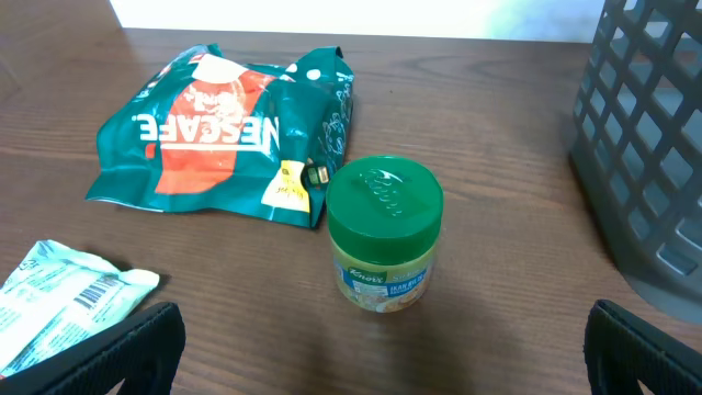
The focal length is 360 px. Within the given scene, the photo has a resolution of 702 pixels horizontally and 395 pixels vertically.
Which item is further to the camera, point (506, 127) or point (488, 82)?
point (488, 82)

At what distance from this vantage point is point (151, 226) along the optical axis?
29.8 centimetres

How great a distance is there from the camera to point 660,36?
0.21m

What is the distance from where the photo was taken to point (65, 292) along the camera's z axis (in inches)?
8.48

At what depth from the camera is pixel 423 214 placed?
18.9 centimetres

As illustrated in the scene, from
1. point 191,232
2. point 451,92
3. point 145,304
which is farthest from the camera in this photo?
point 451,92

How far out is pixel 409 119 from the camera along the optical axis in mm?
398

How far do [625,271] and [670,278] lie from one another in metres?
0.05

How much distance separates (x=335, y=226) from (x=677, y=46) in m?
0.22

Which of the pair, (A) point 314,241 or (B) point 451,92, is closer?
(A) point 314,241

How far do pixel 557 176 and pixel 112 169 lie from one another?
39.3 cm

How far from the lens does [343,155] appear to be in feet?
1.17

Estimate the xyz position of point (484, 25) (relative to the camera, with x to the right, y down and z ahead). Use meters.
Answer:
(0.198, -0.261, 0.536)

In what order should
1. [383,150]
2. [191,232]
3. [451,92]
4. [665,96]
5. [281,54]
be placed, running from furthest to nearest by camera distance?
[281,54], [451,92], [383,150], [191,232], [665,96]

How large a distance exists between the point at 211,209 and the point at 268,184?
0.200 feet

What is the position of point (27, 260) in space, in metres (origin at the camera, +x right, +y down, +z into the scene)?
(-0.210, 0.040, 0.227)

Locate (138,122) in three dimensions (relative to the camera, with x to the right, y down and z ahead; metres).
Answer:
(-0.176, -0.062, 0.290)

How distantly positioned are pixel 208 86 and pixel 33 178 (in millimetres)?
217

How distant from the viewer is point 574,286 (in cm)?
24.6

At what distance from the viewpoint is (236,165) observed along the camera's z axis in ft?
0.96

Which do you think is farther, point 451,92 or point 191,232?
point 451,92

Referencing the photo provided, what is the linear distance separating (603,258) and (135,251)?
35.9 cm

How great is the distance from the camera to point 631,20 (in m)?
0.24
